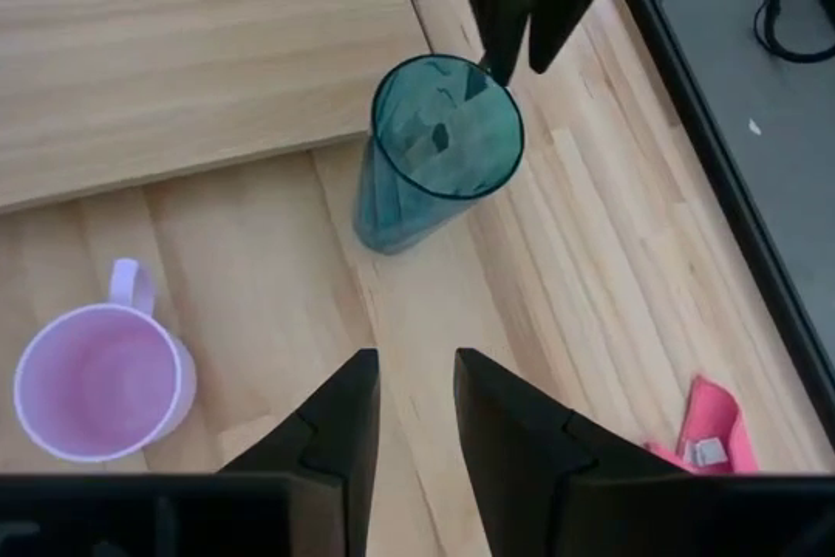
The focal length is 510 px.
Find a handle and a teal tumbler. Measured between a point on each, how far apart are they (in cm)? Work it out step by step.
Handle: pixel (130, 285), depth ~ 30.3 cm
Teal tumbler: pixel (447, 130), depth ~ 33.2 cm
Difference across the image ~ 22.1 cm
Depth difference = 33.2 - 30.3 = 2.9 cm
Distance = sqrt(difference across the image**2 + depth difference**2) = sqrt(22.1**2 + 2.9**2) = 22.3 cm
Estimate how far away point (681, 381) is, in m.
0.453
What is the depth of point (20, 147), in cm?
34.1
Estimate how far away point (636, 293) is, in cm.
46.5
